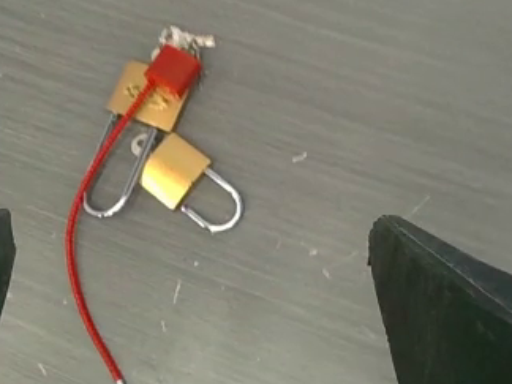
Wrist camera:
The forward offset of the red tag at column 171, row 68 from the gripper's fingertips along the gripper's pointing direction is 26.8 centimeters.
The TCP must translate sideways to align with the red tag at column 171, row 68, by 1.8 centimeters to the left.
